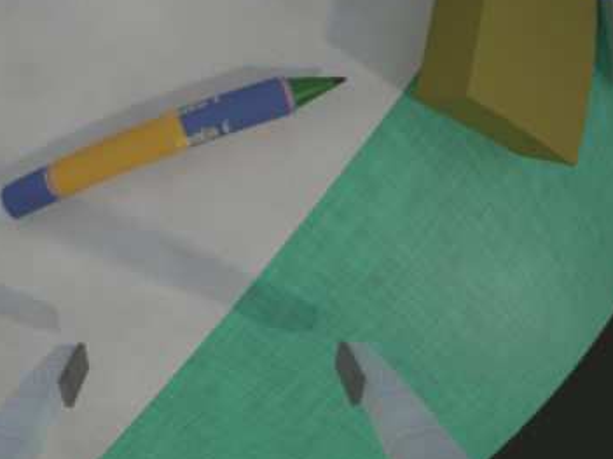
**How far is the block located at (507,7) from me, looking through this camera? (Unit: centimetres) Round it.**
8 cm.

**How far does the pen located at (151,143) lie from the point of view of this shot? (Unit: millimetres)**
84 mm.

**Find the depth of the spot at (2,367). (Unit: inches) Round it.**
4 in.

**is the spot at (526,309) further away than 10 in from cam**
Nope.

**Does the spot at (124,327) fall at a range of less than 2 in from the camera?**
Nope.

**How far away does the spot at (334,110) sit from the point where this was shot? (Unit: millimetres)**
102 mm.

